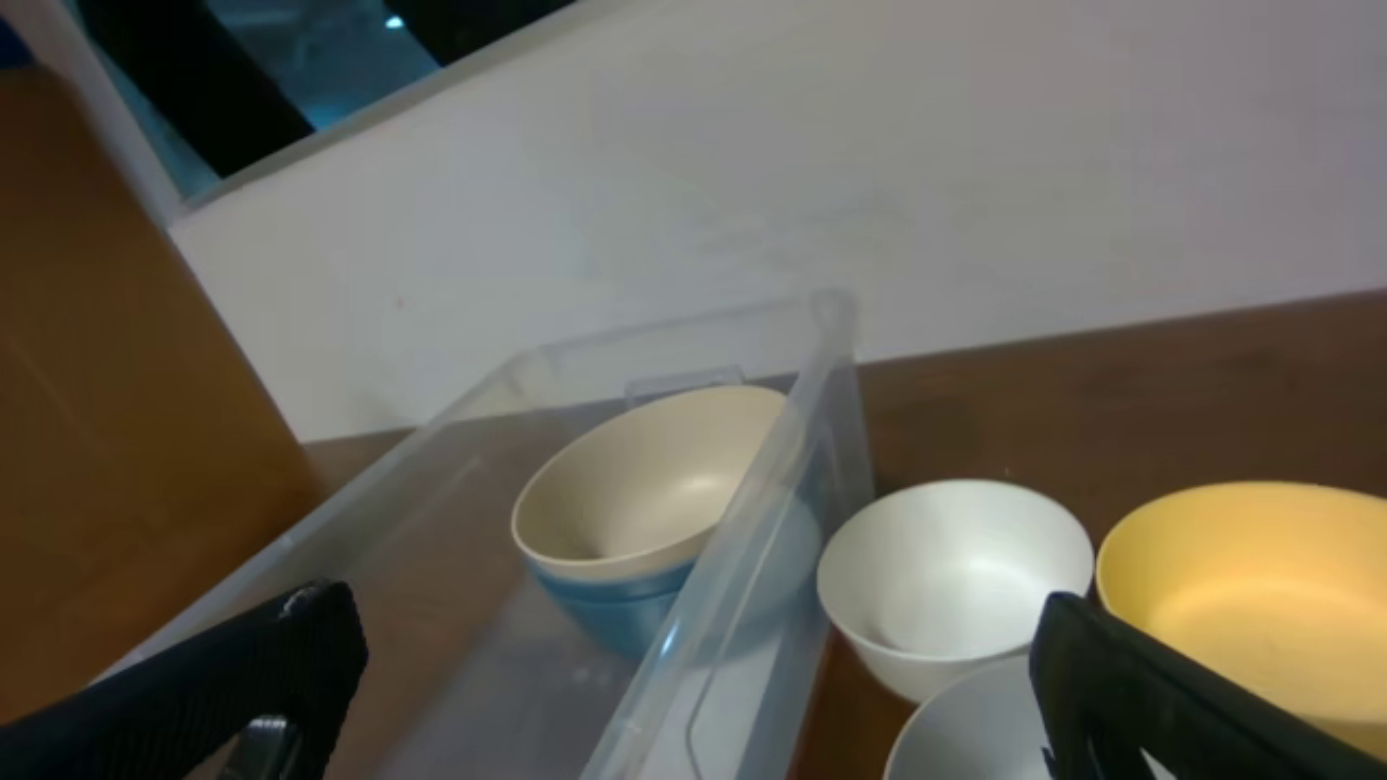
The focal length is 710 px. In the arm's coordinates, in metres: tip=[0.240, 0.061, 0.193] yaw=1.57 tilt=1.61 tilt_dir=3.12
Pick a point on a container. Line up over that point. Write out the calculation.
Container: pixel (493, 696)
Spot straight below the gripper: below the picture
Gap right in the picture ≈ -0.200 m
Gap up in the picture ≈ 0.234 m
Picture right, in the arm's axes = (cos(yaw), sin(yaw)) = (cos(1.57), sin(1.57)) = (0.001, 1.000)
Picture up, in the arm's axes = (-sin(yaw), cos(yaw)) = (-1.000, 0.001)
Move = gap right * picture right + gap up * picture up = -0.200 * (0.001, 1.000) + 0.234 * (-1.000, 0.001) = (-0.234, -0.200) m
New position = tip + move = (0.240, 0.061) + (-0.234, -0.200) = (0.006, -0.139) m
Distance to move = sqrt((-0.234)^2 + (-0.200)^2) = 0.308 m
Lined up before moving (within 0.02 m)? 0.308 >= 0.02, so no
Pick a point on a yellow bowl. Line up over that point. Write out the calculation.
Yellow bowl: pixel (1245, 562)
Spot straight below the gripper: below the picture
Gap right in the picture ≈ 0.177 m
Gap up in the picture ≈ 0.175 m
Picture right, in the arm's axes = (cos(yaw), sin(yaw)) = (cos(1.57), sin(1.57)) = (0.001, 1.000)
Picture up, in the arm's axes = (-sin(yaw), cos(yaw)) = (-1.000, 0.001)
Move = gap right * picture right + gap up * picture up = 0.177 * (0.001, 1.000) + 0.175 * (-1.000, 0.001) = (-0.175, 0.177) m
New position = tip + move = (0.240, 0.061) + (-0.175, 0.177) = (0.065, 0.238) m
Distance to move = sqrt((-0.175)^2 + 0.177^2) = 0.249 m
Lined up before moving (within 0.02 m)? 0.249 >= 0.02, so no
